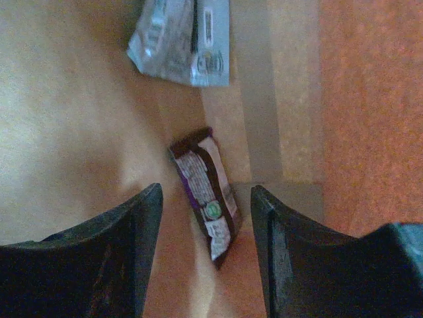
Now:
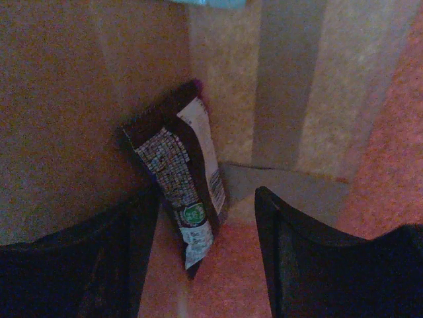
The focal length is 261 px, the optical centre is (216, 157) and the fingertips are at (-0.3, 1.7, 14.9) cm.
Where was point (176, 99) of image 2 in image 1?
[197, 135]
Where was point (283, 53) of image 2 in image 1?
[257, 104]
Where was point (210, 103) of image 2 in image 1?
[218, 141]
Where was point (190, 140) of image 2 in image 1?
[207, 159]
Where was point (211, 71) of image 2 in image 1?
[217, 121]
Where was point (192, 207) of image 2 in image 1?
[212, 203]
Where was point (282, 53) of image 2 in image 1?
[256, 105]
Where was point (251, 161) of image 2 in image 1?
[251, 179]
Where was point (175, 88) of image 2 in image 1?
[197, 130]
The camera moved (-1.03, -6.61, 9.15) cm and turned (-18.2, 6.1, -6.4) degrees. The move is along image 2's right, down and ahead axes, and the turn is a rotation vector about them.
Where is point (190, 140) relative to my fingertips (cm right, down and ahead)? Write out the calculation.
In image 1: (207, 159)
Lens distortion: small
Without the rotation = (207, 159) rotated by (18.2, -6.1, 6.4) degrees = (182, 70)
Disparity in y = 70 - 140 = -70 px
Pixels from centre = 70 - 157 = -87 px
Depth = (focal length × move down - pixels from centre × move ahead) / disparity = (261 × (-6.61) - (-87) × 9.15) / (-70) = (-1725.21 - (-796.05)) / (-70) = -929.16 / (-70) = 13.3 cm
Right of the camera = (x - centre x) × depth / focal length = (190 - 216) × 13.3 / 261 = -1.3 cm
Down from the camera = (y - centre y) × depth / focal length = (140 - 157) × 13.3 / 261 = -0.9 cm
Offset = (right, down, depth) - fingertips = (-1.3, -0.9, 13.3) - (-0.3, 1.7, 14.9) = (-1.0, -2.6, -1.6) cm
Between the fingers? no
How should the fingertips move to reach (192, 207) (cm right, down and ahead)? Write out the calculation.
In image 1: (212, 203)
Lens distortion: small
Without the rotation = (212, 203) rotated by (18.2, -6.1, 6.4) degrees = (183, 117)
Disparity in y = 117 - 207 = -90 px
Pixels from centre = 117 - 157 = -40 px
Depth = (focal length × move down - pixels from centre × move ahead) / disparity = (261 × (-6.61) - (-40) × 9.15) / (-90) = (-1725.21 - (-366)) / (-90) = -1359.21 / (-90) = 15.1 cm
Right of the camera = (x - centre x) × depth / focal length = (192 - 216) × 15.1 / 261 = -1.4 cm
Down from the camera = (y - centre y) × depth / focal length = (207 - 157) × 15.1 / 261 = 2.9 cm
Offset = (right, down, depth) - fingertips = (-1.4, 2.9, 15.1) - (-0.3, 1.7, 14.9) = (-1.1, 1.2, 0.2) cm
Between the fingers? yes
